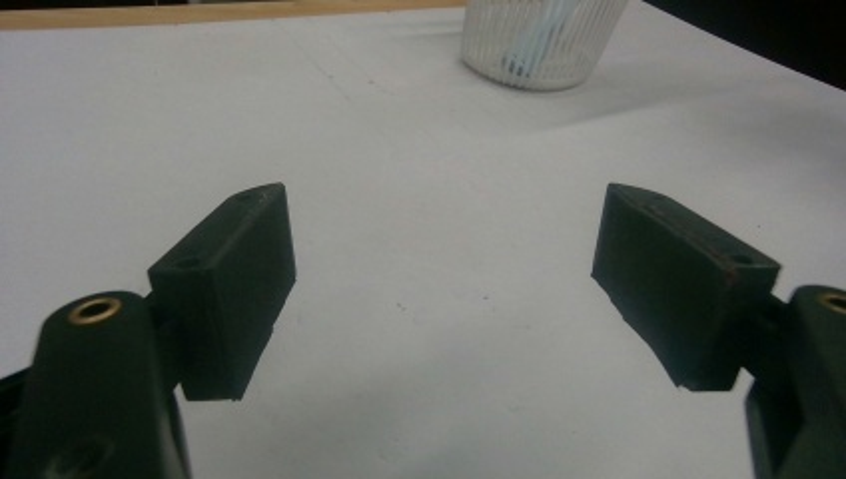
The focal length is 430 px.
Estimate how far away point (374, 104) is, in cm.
30.8
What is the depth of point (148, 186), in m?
0.215
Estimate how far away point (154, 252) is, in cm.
18.7
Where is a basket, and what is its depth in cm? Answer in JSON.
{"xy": [543, 44], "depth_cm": 32.9}
